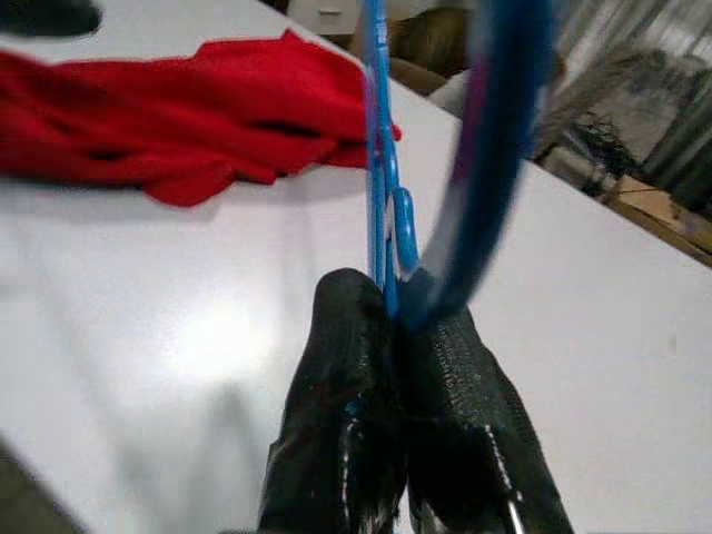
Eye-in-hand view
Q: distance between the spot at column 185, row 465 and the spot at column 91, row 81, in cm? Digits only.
23.6
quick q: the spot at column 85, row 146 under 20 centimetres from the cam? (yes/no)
no
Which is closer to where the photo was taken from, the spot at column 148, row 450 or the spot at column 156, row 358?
spot at column 148, row 450
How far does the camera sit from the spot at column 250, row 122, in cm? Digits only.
34.7
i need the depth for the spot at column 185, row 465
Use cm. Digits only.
19.2
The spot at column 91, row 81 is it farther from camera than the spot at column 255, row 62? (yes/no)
no
